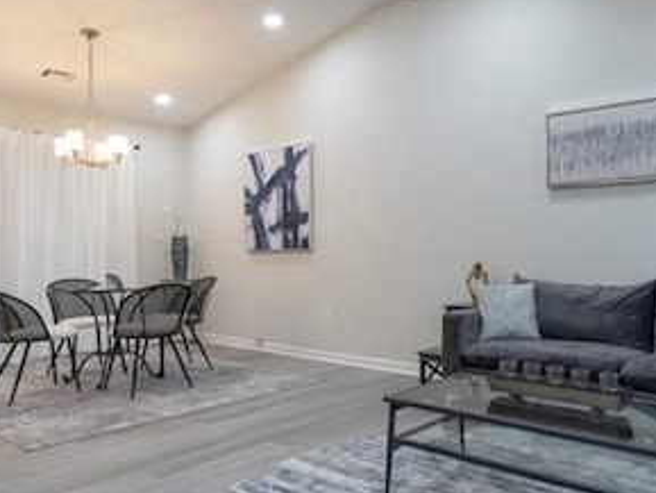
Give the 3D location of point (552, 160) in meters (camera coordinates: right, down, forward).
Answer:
(1.61, -0.62, 4.11)

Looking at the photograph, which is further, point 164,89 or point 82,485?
point 164,89

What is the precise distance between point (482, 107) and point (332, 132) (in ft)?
5.28

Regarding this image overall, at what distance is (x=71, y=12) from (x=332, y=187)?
245 centimetres

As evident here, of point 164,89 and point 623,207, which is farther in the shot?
point 164,89

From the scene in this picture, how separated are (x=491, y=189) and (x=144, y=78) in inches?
145

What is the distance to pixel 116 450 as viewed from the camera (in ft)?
11.3

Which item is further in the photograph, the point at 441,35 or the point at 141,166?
the point at 141,166

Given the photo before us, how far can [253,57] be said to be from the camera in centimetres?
600

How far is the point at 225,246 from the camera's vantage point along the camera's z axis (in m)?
7.07

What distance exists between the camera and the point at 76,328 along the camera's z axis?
5204 mm

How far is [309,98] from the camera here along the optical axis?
5.92m

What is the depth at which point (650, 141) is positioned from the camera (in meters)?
3.64

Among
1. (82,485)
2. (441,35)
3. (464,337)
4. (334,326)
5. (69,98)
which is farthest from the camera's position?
(69,98)

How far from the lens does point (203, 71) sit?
6196 mm

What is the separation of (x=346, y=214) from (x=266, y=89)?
1.76 meters

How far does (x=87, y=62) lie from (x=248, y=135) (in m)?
1.63

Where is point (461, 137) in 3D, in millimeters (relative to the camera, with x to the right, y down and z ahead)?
(1081, -865, 4676)

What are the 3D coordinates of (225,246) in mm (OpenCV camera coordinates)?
(-1082, -10, 7075)

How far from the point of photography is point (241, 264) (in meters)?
6.84

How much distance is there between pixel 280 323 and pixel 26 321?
90.8 inches

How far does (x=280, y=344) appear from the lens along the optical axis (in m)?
6.32

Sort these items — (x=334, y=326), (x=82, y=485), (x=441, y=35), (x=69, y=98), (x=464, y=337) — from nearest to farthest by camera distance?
(x=82, y=485)
(x=464, y=337)
(x=441, y=35)
(x=334, y=326)
(x=69, y=98)
